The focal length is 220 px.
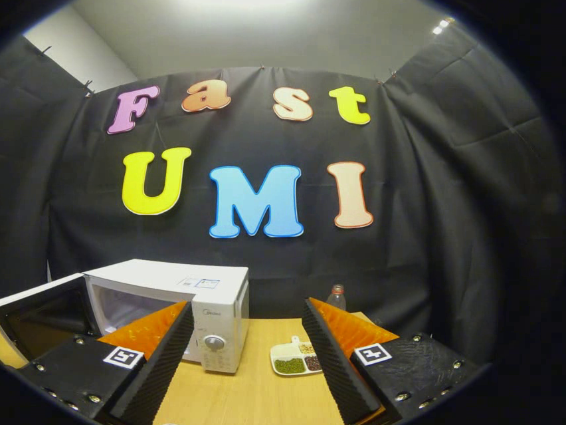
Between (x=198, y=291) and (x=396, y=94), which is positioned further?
(x=396, y=94)

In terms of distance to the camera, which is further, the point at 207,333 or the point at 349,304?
the point at 349,304

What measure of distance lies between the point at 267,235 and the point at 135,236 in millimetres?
543

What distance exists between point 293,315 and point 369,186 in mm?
651

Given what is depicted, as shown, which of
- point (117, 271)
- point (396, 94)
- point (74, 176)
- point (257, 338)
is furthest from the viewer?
point (396, 94)

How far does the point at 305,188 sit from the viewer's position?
811mm

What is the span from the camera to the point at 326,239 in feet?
2.589

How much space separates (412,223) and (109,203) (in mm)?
1315

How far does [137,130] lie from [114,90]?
1.605ft

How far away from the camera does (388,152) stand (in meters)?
0.858

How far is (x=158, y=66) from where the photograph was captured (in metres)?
1.581

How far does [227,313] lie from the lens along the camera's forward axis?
34.3cm

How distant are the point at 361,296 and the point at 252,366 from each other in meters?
0.532

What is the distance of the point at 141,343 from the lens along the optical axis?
0.230 ft

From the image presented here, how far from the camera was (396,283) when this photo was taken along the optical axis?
2.503ft

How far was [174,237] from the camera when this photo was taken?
0.738 metres

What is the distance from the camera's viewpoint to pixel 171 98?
79.9 cm

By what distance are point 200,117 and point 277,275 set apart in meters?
0.819

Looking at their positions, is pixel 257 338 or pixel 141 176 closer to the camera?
pixel 257 338

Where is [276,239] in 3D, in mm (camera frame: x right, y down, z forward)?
(-22, 111, 778)

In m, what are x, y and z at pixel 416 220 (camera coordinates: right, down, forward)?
(0.579, 0.036, 0.787)

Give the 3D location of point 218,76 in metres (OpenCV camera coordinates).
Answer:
(-0.292, -0.794, 0.846)

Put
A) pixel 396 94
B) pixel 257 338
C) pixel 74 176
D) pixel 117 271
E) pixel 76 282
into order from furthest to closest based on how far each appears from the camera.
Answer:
pixel 396 94 > pixel 74 176 > pixel 257 338 > pixel 117 271 > pixel 76 282
